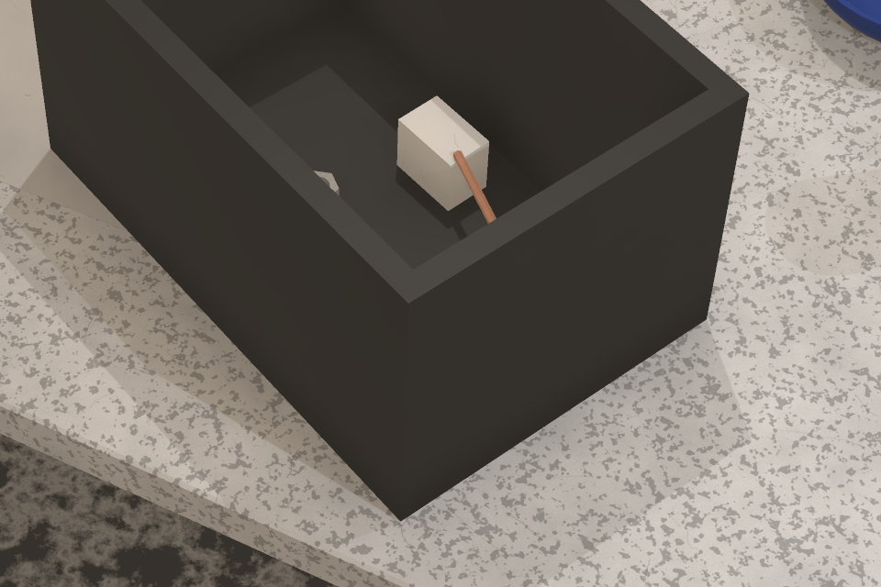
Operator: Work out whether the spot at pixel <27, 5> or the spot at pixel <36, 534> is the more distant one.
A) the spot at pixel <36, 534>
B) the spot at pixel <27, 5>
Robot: A) the spot at pixel <36, 534>
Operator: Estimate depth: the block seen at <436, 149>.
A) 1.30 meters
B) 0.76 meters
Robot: A) 1.30 meters
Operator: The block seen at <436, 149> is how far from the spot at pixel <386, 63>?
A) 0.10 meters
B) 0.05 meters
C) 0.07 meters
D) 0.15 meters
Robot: A) 0.10 meters
